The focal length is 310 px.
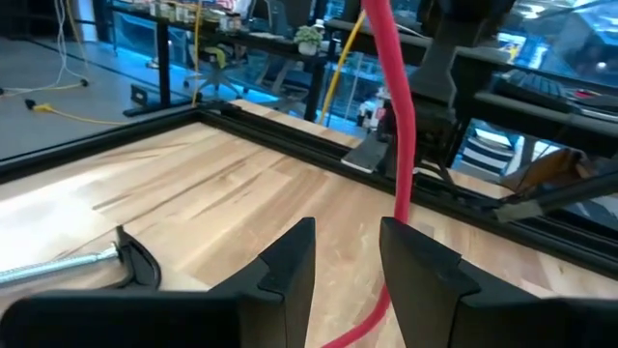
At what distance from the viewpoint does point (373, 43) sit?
806mm

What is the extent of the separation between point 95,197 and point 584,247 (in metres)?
0.602

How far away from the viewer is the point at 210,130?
1.784ft

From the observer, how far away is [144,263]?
255mm

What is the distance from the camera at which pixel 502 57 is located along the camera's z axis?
70.3 cm

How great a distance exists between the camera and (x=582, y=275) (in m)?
0.377

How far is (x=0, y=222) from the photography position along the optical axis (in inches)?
11.04

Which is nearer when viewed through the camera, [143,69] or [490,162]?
[490,162]

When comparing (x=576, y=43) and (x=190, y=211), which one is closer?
(x=190, y=211)

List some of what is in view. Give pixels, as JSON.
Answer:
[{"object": "red cord", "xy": [402, 145]}]

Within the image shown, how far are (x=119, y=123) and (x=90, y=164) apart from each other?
2.348m

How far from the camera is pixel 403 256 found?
7.9 cm

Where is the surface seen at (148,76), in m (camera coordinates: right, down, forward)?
(-1.801, -1.102, 3.414)

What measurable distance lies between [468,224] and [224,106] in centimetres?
46.4

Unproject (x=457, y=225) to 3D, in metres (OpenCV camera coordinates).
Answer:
(0.197, 0.066, 0.423)

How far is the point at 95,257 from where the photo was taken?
0.827 feet

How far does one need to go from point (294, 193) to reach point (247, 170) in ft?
0.266

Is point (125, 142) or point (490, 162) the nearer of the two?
point (125, 142)
